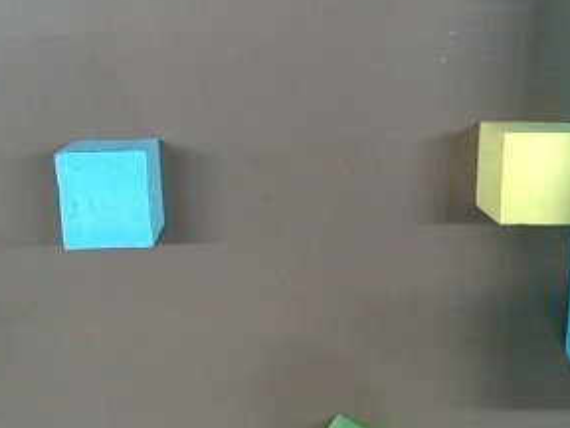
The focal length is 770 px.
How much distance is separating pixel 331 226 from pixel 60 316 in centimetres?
21.0

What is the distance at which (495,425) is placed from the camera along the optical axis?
1.933ft

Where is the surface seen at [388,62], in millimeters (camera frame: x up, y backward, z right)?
(104, -524, 71)

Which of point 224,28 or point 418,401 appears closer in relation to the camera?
point 224,28

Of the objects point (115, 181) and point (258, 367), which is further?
point (258, 367)

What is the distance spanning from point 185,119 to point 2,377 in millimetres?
240

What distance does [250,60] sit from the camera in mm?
522

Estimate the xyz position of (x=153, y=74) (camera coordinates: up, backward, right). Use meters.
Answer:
(0.096, -0.523, -0.091)

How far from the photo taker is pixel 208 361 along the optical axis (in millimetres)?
573

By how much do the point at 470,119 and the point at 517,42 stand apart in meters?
0.06

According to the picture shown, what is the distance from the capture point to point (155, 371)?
0.57 m

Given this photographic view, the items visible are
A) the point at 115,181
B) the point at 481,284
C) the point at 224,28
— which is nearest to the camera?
the point at 115,181

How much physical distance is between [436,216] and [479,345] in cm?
10.5

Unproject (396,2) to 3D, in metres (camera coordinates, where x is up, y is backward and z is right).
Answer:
(0.142, -0.515, 0.075)

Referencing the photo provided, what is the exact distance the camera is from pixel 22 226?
1.793 ft

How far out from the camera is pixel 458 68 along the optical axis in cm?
52.6

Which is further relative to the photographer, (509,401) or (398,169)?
(509,401)

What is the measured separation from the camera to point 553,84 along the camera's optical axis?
530mm

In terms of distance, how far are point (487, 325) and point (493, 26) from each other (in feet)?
0.71

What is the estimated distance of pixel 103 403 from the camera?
58.0 cm

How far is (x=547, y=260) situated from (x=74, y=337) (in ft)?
1.15

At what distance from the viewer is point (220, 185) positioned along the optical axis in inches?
21.34

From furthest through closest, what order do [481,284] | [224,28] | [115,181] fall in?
[481,284] > [224,28] > [115,181]
